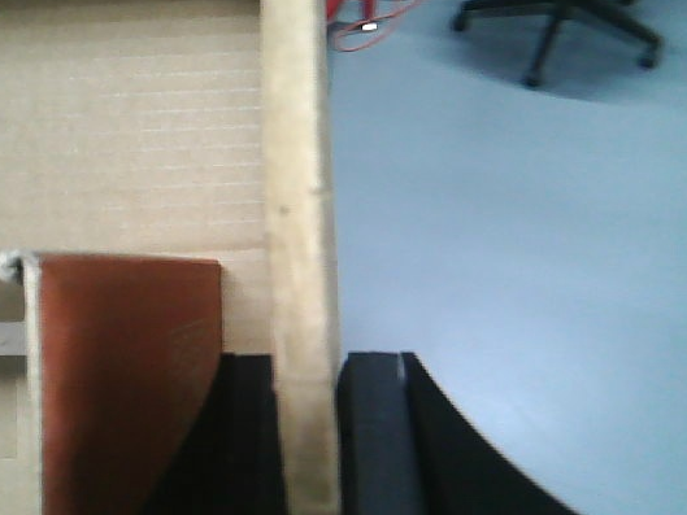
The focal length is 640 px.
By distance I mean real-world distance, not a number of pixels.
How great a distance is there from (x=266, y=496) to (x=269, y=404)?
0.02 m

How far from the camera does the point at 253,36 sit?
0.898 feet

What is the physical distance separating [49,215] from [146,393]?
0.405 ft

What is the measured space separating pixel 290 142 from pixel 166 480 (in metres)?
0.05

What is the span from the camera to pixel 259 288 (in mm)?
269

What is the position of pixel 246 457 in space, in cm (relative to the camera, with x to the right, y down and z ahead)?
(-1.3, 2.7, 8.9)

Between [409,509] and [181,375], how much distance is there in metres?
0.15

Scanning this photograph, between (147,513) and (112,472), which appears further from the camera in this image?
(112,472)

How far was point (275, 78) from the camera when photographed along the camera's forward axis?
9.5cm

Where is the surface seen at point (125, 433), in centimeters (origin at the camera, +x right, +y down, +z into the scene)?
(-6.0, 4.9, 17.8)

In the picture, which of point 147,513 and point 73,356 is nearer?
point 147,513

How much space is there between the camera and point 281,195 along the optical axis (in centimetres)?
9.3

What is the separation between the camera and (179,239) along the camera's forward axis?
0.27 m

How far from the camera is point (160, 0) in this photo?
0.895ft

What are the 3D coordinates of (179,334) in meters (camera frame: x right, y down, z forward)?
(-0.055, 0.026, 0.216)

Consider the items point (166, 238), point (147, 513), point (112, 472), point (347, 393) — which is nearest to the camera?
point (147, 513)

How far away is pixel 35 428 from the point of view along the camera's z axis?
0.14 m

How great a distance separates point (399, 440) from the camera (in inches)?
3.65

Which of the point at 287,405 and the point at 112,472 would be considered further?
the point at 112,472

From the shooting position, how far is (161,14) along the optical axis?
0.27m

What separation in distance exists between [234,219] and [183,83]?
64 mm

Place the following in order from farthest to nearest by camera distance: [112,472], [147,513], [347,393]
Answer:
1. [112,472]
2. [347,393]
3. [147,513]

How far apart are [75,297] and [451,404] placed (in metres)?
0.10
